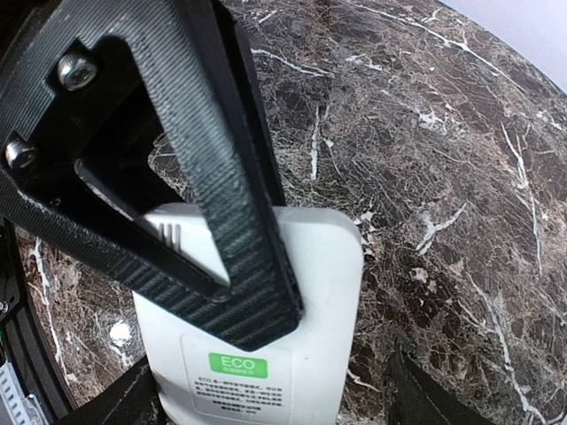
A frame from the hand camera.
**Question:** Picture-wise, does getting the white remote control at (x=302, y=353) to the ridged cover at (x=168, y=231) require moving it down or up?
**Answer:** Up

**Question:** Looking at the picture, are the fingertips to the right or to the left of the ridged cover at (x=168, y=231)?
**Answer:** Right

**Question:** Toward which side of the frame must the ridged cover at (x=168, y=231) be moved to get to the white remote control at (x=302, y=353)? Say left or right.
**Answer:** Right

